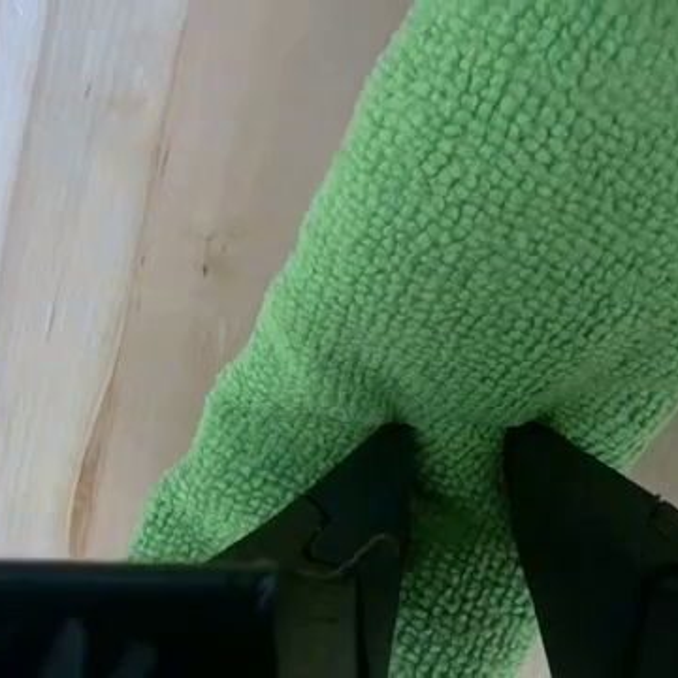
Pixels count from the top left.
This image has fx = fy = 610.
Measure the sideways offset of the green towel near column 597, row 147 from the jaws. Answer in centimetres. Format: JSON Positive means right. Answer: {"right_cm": 1.8}
